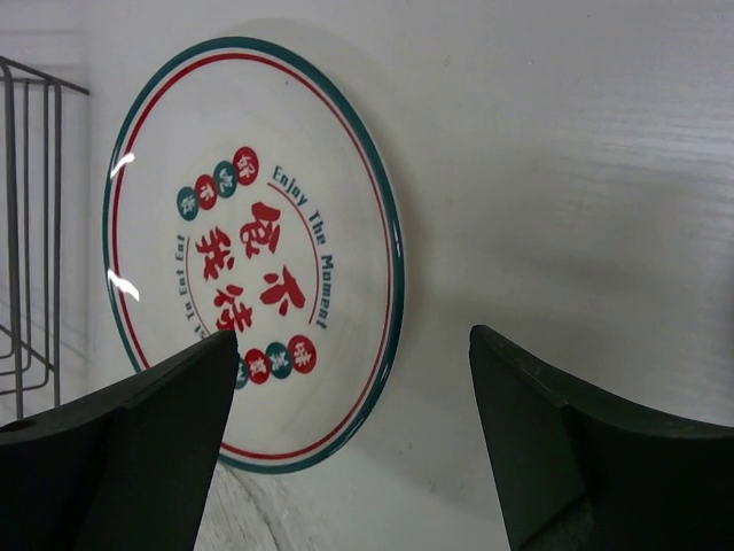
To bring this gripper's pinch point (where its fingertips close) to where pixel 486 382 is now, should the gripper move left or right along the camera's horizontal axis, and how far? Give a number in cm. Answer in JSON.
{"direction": "right", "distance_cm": 3.8}

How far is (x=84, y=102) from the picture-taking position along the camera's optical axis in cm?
30.1

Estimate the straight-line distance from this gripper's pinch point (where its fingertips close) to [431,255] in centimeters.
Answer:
5.0

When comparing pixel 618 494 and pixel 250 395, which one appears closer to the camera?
pixel 618 494

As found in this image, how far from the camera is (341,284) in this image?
20.3 centimetres

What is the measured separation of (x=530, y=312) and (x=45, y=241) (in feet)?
1.20

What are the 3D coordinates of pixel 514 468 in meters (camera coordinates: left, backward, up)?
(-0.033, -0.103, -0.043)

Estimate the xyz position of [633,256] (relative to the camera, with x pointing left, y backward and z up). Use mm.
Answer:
(-83, -141, 7)

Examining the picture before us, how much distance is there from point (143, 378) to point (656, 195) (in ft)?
0.49

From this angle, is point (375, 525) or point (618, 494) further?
point (375, 525)

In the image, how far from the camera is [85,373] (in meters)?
0.34

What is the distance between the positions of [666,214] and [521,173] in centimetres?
4.6

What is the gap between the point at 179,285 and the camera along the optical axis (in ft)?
0.88

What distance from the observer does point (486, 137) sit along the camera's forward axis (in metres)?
0.16

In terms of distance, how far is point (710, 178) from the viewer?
0.13 metres

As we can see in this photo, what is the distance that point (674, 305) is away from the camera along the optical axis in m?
0.14

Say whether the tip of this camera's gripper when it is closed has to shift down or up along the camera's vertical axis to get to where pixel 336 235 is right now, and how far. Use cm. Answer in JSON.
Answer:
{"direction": "up", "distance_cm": 3.8}

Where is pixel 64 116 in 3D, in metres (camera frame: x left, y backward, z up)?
(0.214, -0.315, 0.114)

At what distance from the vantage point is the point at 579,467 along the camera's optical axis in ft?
0.23

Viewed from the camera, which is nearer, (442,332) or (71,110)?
(442,332)

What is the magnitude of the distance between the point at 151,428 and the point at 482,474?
0.13 m

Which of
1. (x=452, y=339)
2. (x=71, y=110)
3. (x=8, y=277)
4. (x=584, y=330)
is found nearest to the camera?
(x=584, y=330)

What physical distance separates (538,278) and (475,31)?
0.294 ft

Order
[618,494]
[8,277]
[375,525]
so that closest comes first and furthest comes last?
1. [618,494]
2. [375,525]
3. [8,277]

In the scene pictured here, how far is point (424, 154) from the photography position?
175 mm

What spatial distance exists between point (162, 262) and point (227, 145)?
3.50 inches

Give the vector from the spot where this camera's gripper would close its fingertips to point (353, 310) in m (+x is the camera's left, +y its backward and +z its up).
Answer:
(0.002, -0.052, 0.005)
